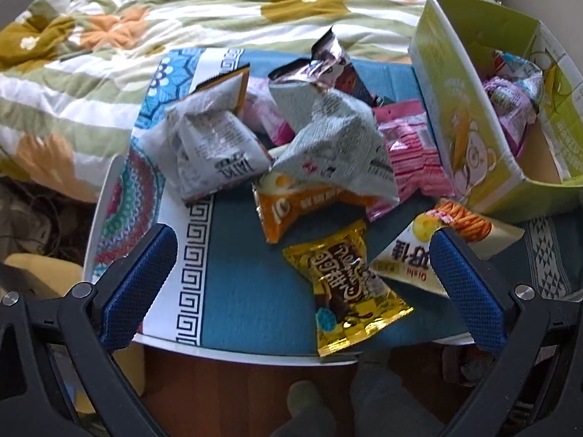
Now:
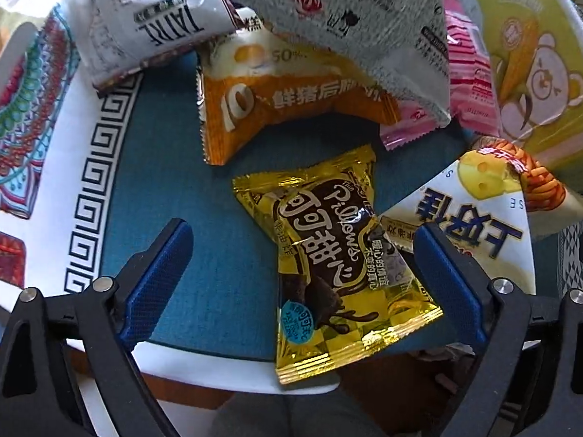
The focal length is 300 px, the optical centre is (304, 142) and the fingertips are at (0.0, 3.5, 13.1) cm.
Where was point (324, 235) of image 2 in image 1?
[335, 272]
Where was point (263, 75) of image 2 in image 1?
[293, 192]
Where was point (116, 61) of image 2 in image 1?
[201, 187]
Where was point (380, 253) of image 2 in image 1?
[367, 279]
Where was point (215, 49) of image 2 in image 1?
[263, 177]
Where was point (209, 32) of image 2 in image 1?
[259, 171]
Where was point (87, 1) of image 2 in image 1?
[165, 142]
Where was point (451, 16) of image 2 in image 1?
[405, 125]
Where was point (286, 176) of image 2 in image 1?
[313, 244]
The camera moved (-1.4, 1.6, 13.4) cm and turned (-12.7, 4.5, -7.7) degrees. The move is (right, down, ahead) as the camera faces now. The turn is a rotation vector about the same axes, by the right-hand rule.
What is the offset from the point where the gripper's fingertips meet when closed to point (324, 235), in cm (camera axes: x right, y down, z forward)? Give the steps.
Match in image 1: (335, 272)
Lens distortion: too large to triangulate
Depth by eye ≈ 13.8 cm
Right of the camera = (x - centre x) * depth / focal length = (324 - 304) * 13.8 / 300 = 0.9 cm
Down from the camera = (y - centre y) * depth / focal length = (235 - 142) * 13.8 / 300 = 4.3 cm
From the fingertips = (right, down, depth) - fingertips = (0.9, 4.3, 13.8) - (0.0, 3.5, 13.1) = (0.9, 0.8, 0.7) cm
Between the fingers? maybe
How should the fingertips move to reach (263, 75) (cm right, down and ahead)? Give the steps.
Match in image 1: (293, 192)
Lens distortion: small
With the camera's turn undone = (293, 192) rotated by (12.7, -4.5, 7.7) degrees = (267, 122)
Disparity in y = 122 - 75 = 47 px
Pixels from centre = 122 - 142 = -20 px
Depth = (focal length * move down - pixels from centre * move ahead) / disparity = (300 * 1.6 - (-20) * 13.4) / 47 = (480 - (-268)) / 47 = 748 / 47 = 15.9 cm
Right of the camera ≈ -2.2 cm
Down from the camera ≈ -3.7 cm
From the fingertips = (right, down, depth) - fingertips = (-2.2, -3.7, 15.9) - (0.0, 3.5, 13.1) = (-2.2, -7.2, 2.8) cm
Between the fingers? no
